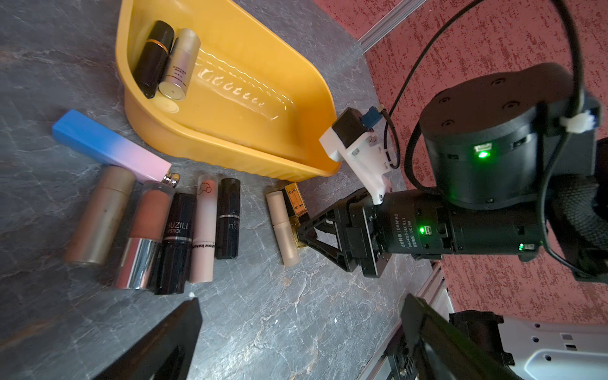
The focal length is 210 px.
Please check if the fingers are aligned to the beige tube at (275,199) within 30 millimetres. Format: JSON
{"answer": false}
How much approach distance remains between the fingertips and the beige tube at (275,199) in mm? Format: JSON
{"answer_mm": 167}
